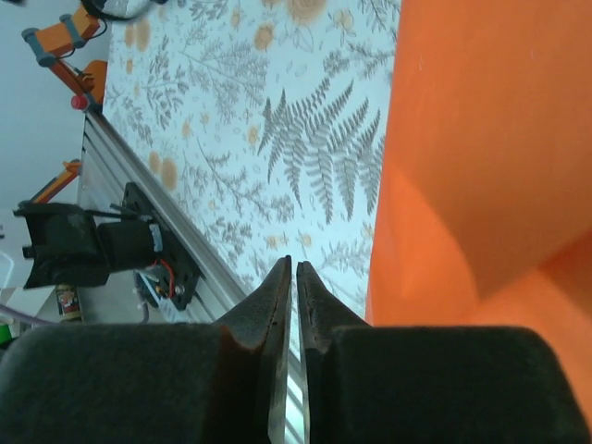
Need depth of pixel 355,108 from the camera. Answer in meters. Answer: The camera is 0.248m from pixel 355,108.
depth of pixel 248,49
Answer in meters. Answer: It's 0.318m away.
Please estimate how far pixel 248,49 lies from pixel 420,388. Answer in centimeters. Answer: Straight line: 33.5cm.
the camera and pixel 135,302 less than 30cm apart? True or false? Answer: false
